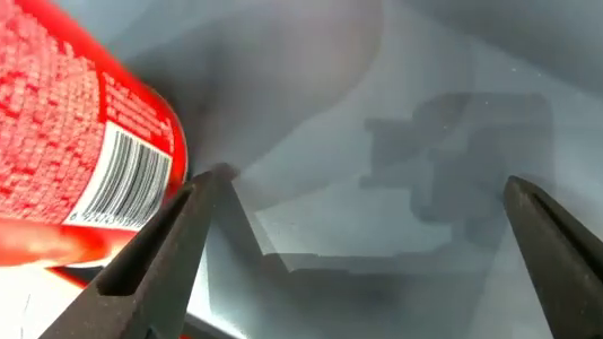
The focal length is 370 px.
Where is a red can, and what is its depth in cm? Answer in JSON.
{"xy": [60, 124], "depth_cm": 7.8}
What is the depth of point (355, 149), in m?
0.126
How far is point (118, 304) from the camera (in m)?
0.076
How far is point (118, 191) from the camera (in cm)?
10.0
